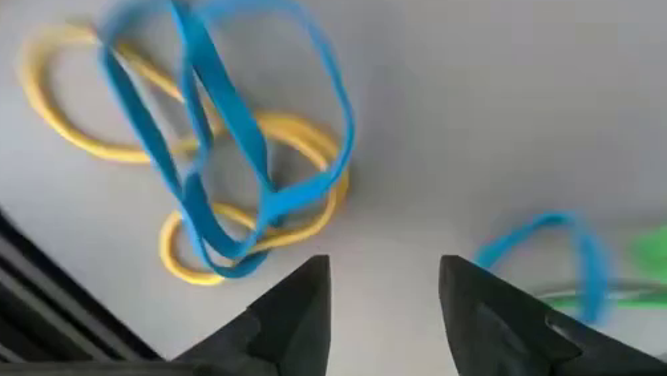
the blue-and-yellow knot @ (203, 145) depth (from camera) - 4.2 inches
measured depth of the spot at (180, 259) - 5.5 inches
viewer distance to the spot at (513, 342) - 2.6 inches
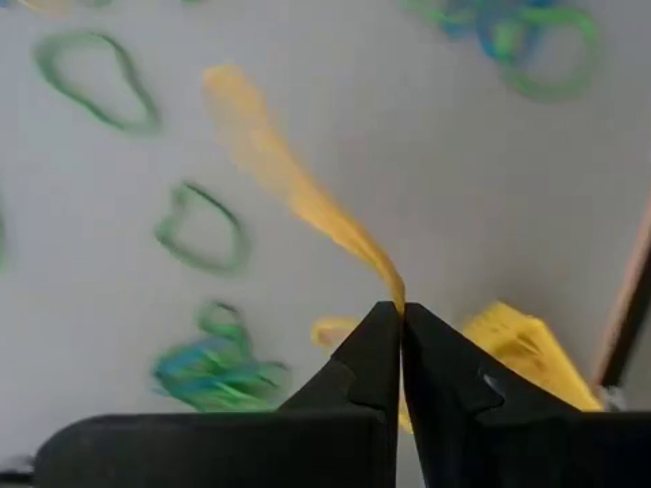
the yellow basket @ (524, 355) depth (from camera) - 11.8 inches
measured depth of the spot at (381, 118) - 11.0 inches
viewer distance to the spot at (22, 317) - 12.8 inches
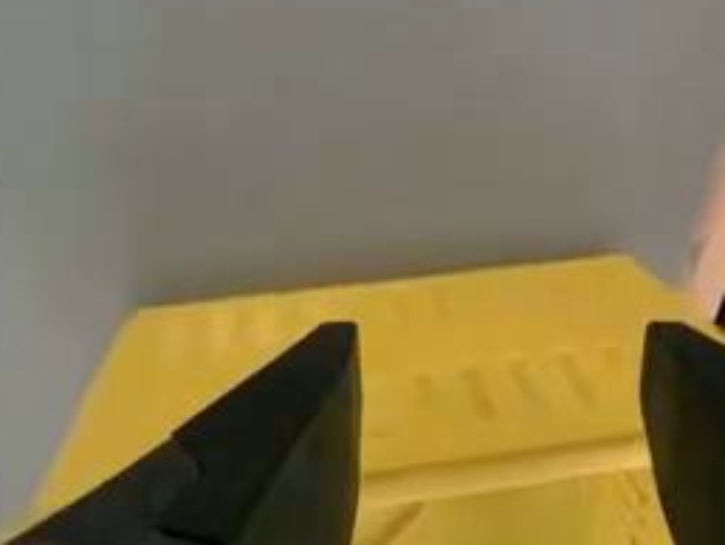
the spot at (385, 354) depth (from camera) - 5.5 inches
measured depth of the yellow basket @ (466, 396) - 5.0 inches
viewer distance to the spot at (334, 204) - 6.0 inches
